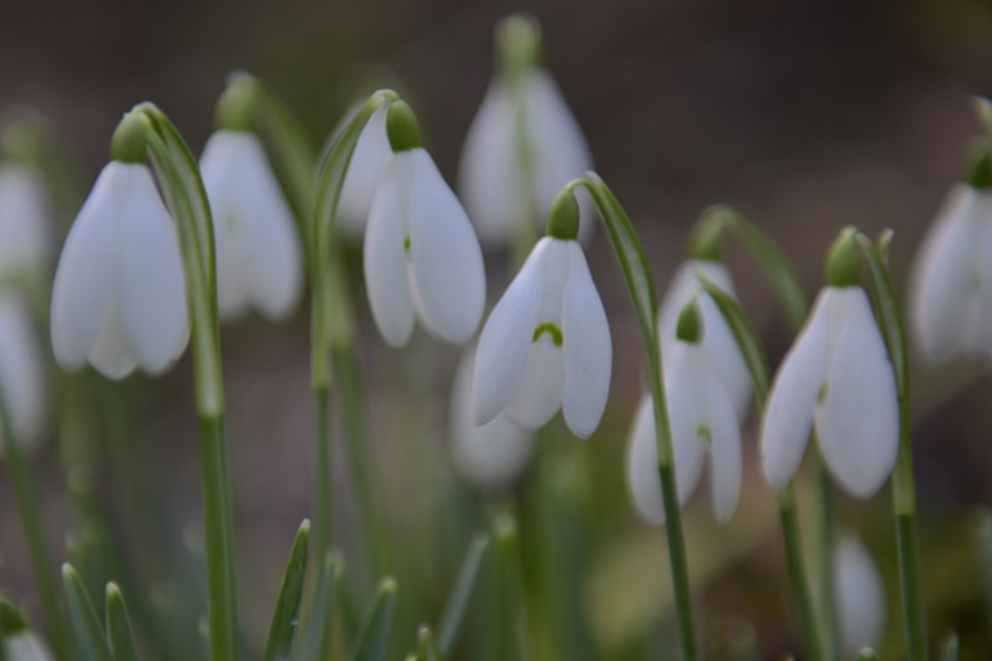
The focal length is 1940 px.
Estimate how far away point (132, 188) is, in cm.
20.5
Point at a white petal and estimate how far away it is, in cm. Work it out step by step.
Location: (150, 278)
Edges: (140, 165), (160, 372)
Size in the image = sqrt((160 - 140)**2 + (372 - 165)**2) = 208 px
True size ~ 2.2 cm
Distance = focal length * true size / size in the image = 1940 * 2.2 / 208 = 20.5 cm
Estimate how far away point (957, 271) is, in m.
0.239
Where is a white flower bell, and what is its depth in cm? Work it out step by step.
Location: (122, 271)
Edges: (115, 377), (130, 117)
Size in the image = sqrt((130 - 115)**2 + (377 - 117)**2) = 260 px
True size ~ 2.7 cm
Distance = focal length * true size / size in the image = 1940 * 2.7 / 260 = 20.1 cm
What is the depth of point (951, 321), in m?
0.241
